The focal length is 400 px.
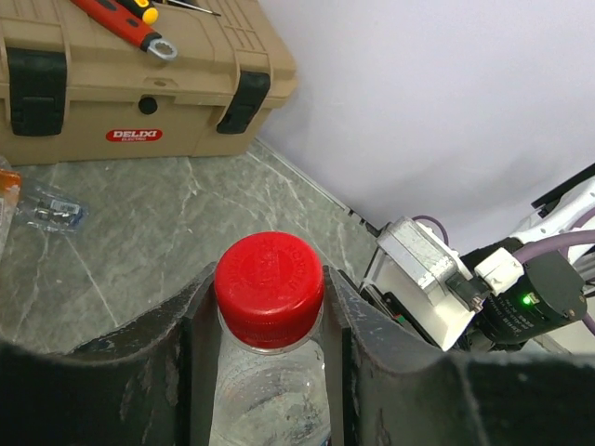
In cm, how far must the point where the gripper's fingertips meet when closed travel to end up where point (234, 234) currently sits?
49.9

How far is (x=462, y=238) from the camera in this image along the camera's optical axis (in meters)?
0.788

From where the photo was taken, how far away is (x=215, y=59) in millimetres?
511

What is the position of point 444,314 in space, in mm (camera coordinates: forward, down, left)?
(227, 52, -83)

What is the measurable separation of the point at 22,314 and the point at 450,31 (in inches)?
26.49

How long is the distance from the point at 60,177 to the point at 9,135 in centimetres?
9.9

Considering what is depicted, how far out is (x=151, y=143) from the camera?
599mm

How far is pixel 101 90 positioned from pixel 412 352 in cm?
48.0

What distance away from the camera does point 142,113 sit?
0.530 m

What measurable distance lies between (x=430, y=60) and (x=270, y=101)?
0.260m

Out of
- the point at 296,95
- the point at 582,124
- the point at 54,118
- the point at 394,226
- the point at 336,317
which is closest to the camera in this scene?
the point at 336,317

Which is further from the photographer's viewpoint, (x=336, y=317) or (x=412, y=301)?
(x=412, y=301)

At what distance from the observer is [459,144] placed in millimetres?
681

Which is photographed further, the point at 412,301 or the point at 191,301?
the point at 412,301

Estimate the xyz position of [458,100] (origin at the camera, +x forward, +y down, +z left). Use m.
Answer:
(0.643, -0.195, -0.258)

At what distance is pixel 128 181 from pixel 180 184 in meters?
0.079

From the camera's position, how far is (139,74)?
0.465 metres

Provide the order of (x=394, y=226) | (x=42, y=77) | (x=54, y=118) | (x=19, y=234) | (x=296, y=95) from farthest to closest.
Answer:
1. (x=296, y=95)
2. (x=19, y=234)
3. (x=54, y=118)
4. (x=42, y=77)
5. (x=394, y=226)

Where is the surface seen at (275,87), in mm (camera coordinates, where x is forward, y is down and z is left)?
(581, -195, 32)

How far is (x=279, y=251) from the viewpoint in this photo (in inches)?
4.97

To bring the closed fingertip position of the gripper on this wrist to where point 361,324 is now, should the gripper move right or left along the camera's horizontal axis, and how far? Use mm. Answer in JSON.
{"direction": "right", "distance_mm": 22}

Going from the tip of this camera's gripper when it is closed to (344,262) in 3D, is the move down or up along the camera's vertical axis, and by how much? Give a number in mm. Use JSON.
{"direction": "down", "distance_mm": 53}

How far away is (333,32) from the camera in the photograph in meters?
0.660

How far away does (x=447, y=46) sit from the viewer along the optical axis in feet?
1.979

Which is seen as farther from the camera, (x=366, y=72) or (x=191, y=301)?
(x=366, y=72)

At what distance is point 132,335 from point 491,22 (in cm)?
64.7

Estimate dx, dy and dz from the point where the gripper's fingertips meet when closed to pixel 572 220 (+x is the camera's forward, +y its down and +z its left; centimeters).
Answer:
(25.4, -2.1, -28.4)
